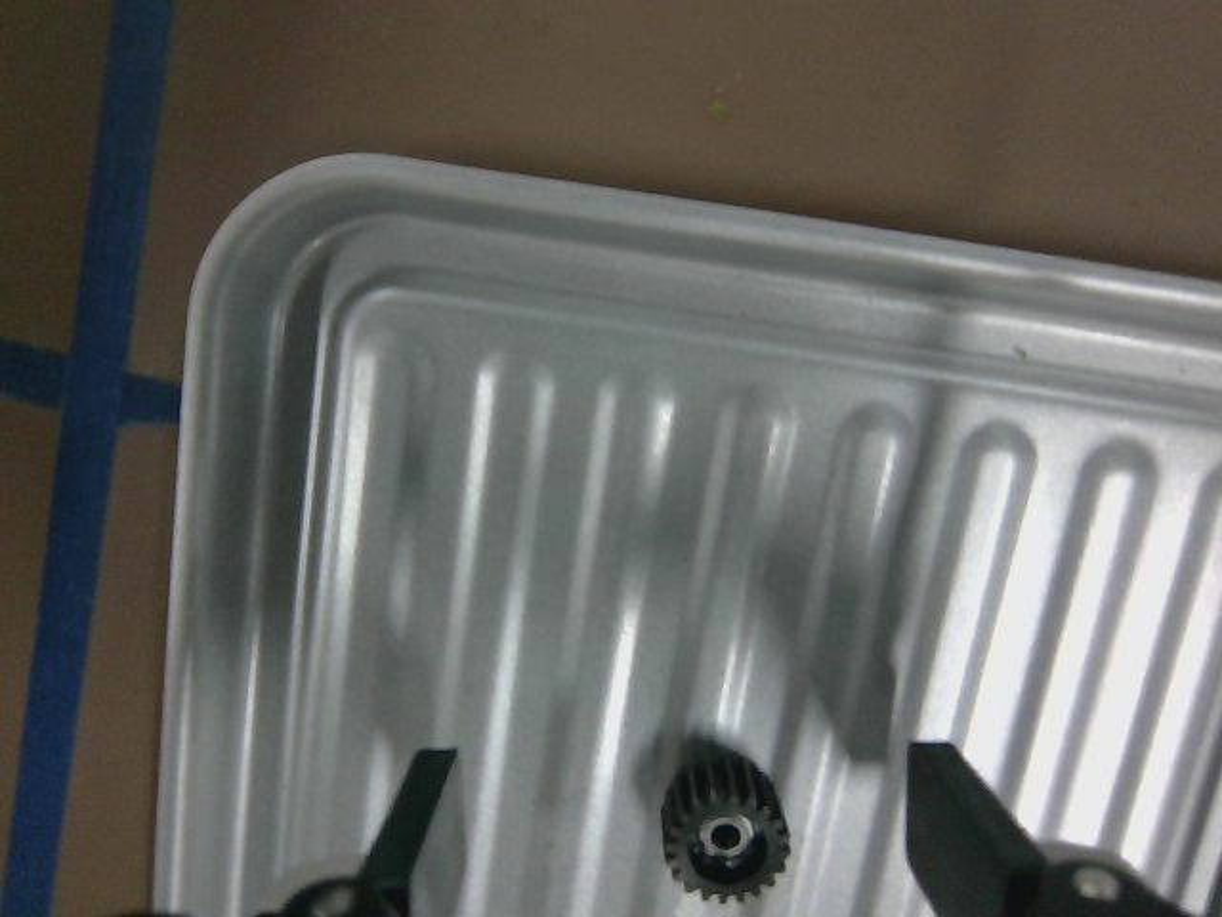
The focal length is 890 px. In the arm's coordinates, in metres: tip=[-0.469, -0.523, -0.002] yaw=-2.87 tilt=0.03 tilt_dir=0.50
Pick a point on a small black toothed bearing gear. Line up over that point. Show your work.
Small black toothed bearing gear: pixel (722, 820)
Spot straight below the gripper: (680, 778)
Error right in the image ≈ 0.007 m
Error up in the image ≈ -0.002 m
Image right, in the arm's axes = (cos(yaw), sin(yaw)) = (cos(-2.87), sin(-2.87)) = (-0.963, -0.268)
Image up, in the arm's axes = (-sin(yaw), cos(yaw)) = (0.268, -0.963)
Move = error right × image right + error up × image up = 0.007 × (-0.963, -0.268) + (-0.002) × (0.268, -0.963) = (-0.007, 0.000) m
New position = tip + move = (-0.469, -0.523) + (-0.007, 0.000) = (-0.476, -0.523) m
Distance to move = √((-0.007)² + 0.000²) = 0.007 m
Already lined up (within 0.02 m)? 0.007 < 0.02, so yes
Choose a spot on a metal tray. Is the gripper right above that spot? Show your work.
Metal tray: pixel (569, 478)
Spot straight below the gripper: (680, 778)
Error right in the image ≈ -0.018 m
Error up in the image ≈ 0.056 m
Image right, in the arm's axes = (cos(yaw), sin(yaw)) = (cos(-2.87), sin(-2.87)) = (-0.963, -0.268)
Image up, in the arm's axes = (-sin(yaw), cos(yaw)) = (0.268, -0.963)
Move = error right × image right + error up × image up = -0.018 × (-0.963, -0.268) + 0.056 × (0.268, -0.963) = (0.032, -0.049) m
New position = tip + move = (-0.469, -0.523) + (0.032, -0.049) = (-0.437, -0.572) m
Distance to move = √(0.032² + (-0.049)²) = 0.059 m
Lined up (within 0.02 m)? 0.059 ≥ 0.02, so no
